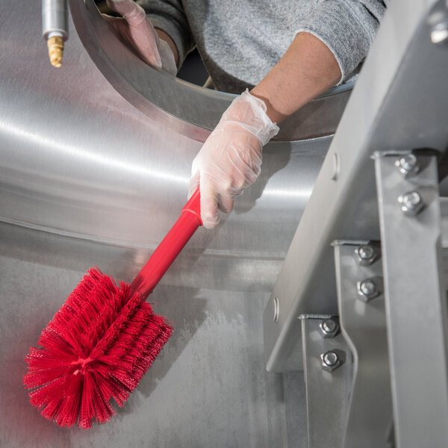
<question>What's the actual width across the red cleaning brush?</question>
<answer>approx. 5 in</answer>
<question>How much is the width of the red plastic brush handle?</question>
<answer>approx. 1 in</answer>
<question>From this vantage point, how far off is the disposable vinyl glove @ (231, 157)?</question>
<answer>approx. 38 in</answer>
<question>Depth estimate for the red cleaning brush, please.</question>
<answer>approx. 34 in</answer>
